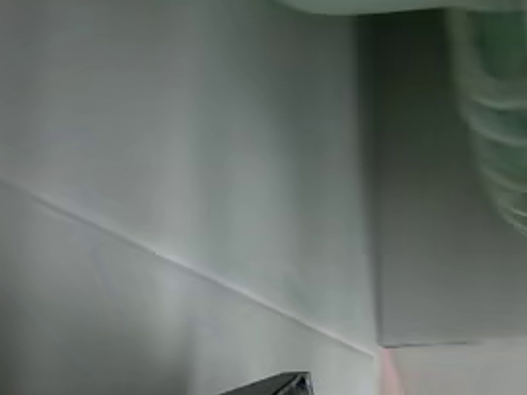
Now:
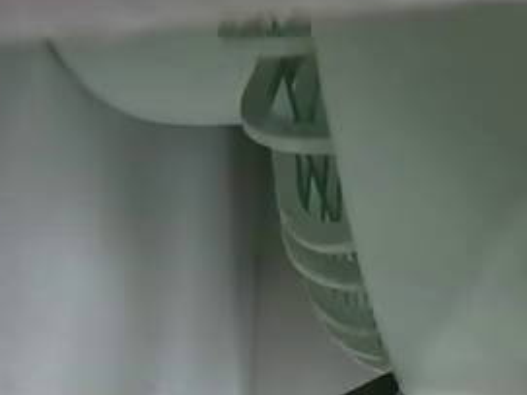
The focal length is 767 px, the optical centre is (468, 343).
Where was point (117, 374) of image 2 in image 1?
[286, 221]
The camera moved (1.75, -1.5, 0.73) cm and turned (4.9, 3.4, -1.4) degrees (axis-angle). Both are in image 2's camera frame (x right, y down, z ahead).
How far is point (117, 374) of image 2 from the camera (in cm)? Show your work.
Match in image 1: (286, 221)
Lens distortion: small
Without the rotation = (286, 221) rotated by (-4.9, -3.4, 1.4) degrees = (242, 281)
Shift in x = 242 - 117 = 125 px
Pixels from centre = 242 - 468 = -226 px
Depth = (focal length * move right - pixels from centre * move ahead) / shift = (767 * 1.75 - (-226) * 0.73) / 125 = (1342.25 - (-164.98)) / 125 = 1507.23 / 125 = 12.1 cm
